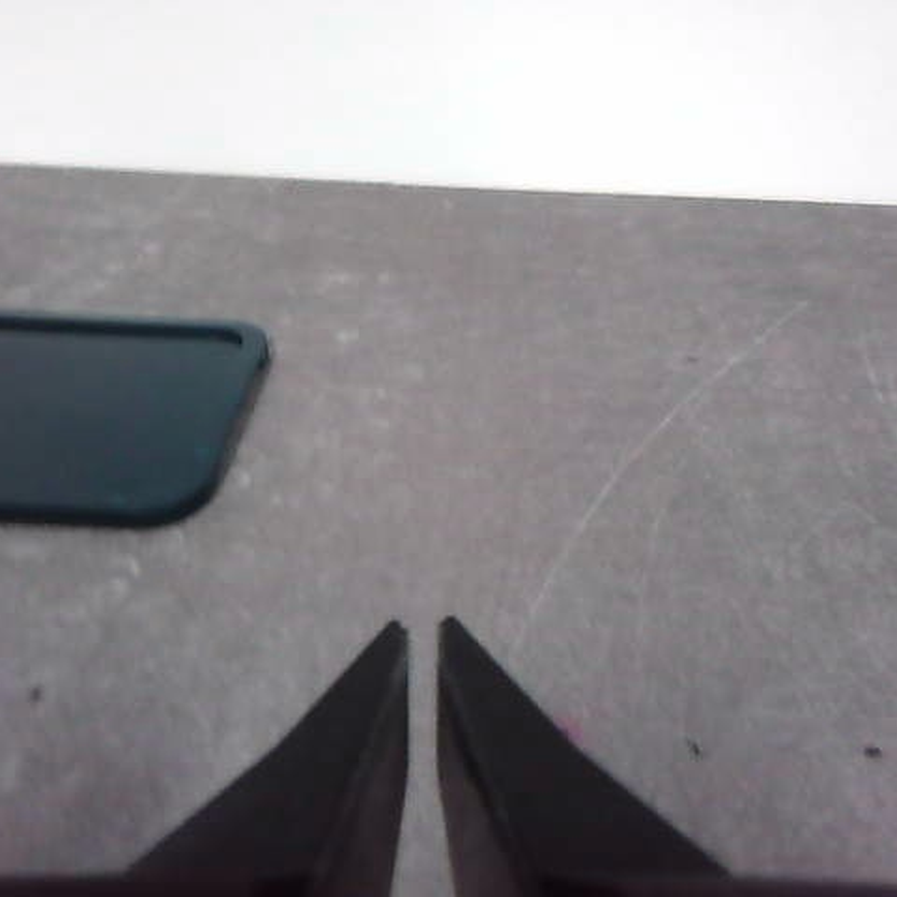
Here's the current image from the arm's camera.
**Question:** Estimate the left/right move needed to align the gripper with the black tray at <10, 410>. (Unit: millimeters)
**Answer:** left: 182 mm

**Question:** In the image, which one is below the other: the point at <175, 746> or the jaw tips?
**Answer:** the point at <175, 746>

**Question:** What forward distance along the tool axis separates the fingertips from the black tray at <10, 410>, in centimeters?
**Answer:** 25.3 cm

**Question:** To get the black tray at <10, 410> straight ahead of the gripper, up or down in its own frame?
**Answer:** down

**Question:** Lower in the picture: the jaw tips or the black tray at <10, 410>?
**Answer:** the jaw tips

